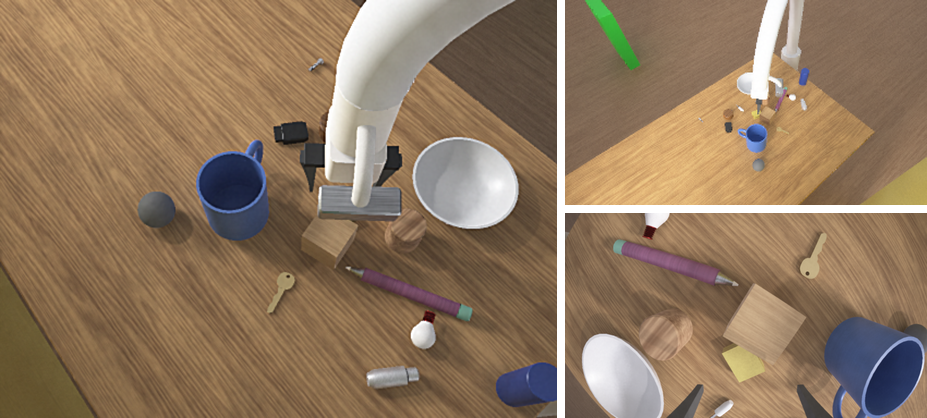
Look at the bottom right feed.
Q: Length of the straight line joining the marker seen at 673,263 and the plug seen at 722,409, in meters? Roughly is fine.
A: 0.16 meters
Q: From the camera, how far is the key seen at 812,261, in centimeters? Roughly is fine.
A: 16 centimeters
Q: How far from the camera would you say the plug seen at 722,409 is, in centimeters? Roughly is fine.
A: 18 centimeters
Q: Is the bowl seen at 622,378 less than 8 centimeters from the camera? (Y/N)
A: N
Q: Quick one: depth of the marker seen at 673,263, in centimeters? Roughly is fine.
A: 15 centimeters
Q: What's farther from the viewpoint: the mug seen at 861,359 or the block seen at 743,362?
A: the block
